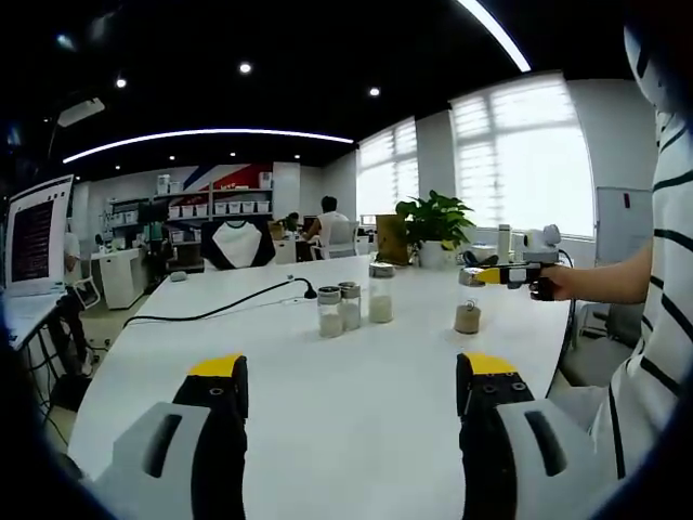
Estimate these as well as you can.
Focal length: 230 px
In this photo, of the broad white table @ (x=324, y=401) and the potted plant @ (x=433, y=222), the one closer to the camera is the broad white table.
From where the picture was taken, the surface at (x=459, y=170) is about 246 cm away.
The camera is separated from the surface at (x=482, y=137) by 208 cm.
Along the camera's viewing axis, the surface at (x=286, y=258) is 291 cm out.
The estimated distance from the broad white table @ (x=324, y=401) to the surface at (x=459, y=170) is 288 cm.
The surface at (x=225, y=218) is at a depth of 428 cm.
